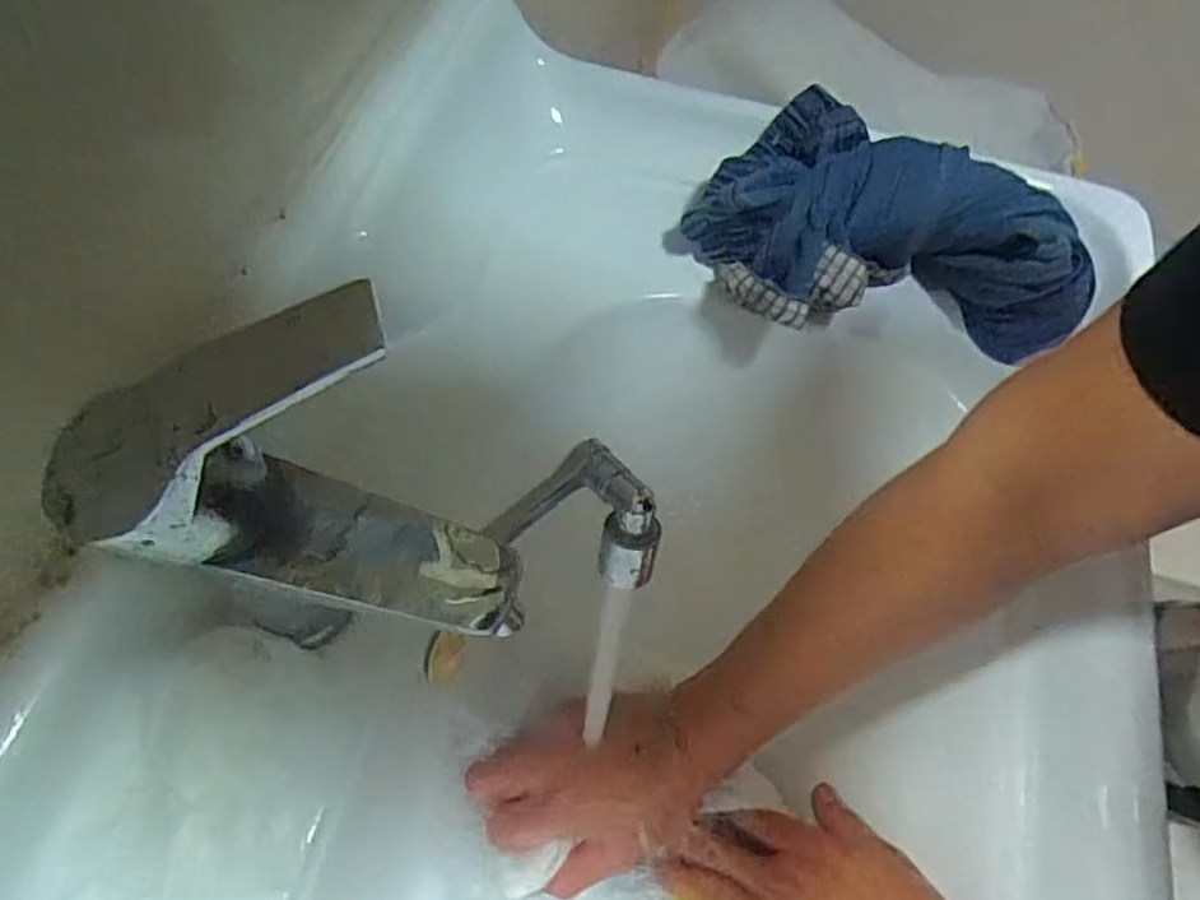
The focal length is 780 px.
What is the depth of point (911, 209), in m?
0.462
